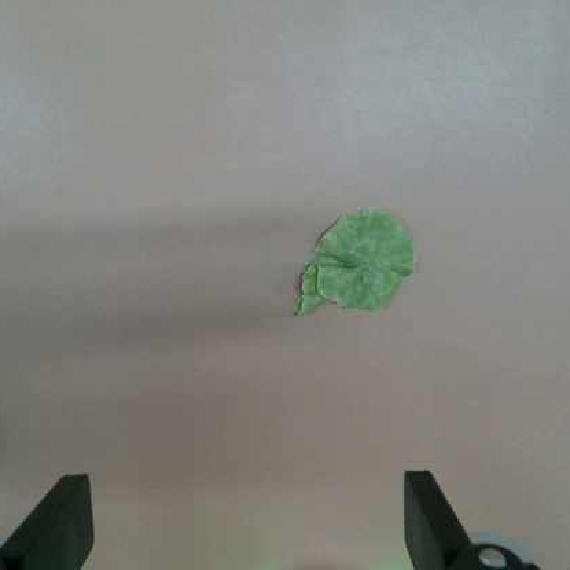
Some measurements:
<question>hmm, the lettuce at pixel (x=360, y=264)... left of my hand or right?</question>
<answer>right</answer>
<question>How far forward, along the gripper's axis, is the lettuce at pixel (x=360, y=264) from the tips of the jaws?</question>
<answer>42.4cm</answer>
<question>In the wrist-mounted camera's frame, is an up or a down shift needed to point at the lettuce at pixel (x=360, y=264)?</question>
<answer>up</answer>
